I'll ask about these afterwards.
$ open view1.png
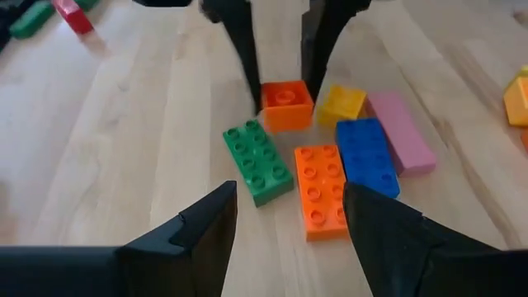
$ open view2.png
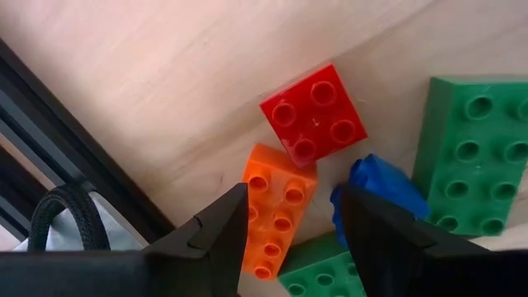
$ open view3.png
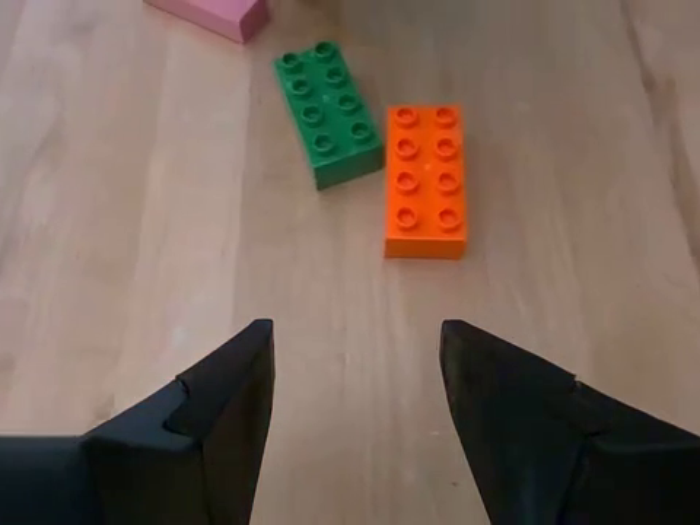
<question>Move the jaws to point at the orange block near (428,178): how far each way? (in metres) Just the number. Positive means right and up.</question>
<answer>0.036, 0.024</answer>
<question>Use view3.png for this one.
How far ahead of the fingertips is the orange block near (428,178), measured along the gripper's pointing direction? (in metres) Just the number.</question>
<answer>0.095</answer>
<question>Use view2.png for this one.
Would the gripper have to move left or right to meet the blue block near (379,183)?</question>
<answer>right</answer>
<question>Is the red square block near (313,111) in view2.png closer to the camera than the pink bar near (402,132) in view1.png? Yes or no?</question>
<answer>Yes.</answer>
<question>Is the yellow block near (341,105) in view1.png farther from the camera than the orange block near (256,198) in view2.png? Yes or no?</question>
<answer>Yes.</answer>
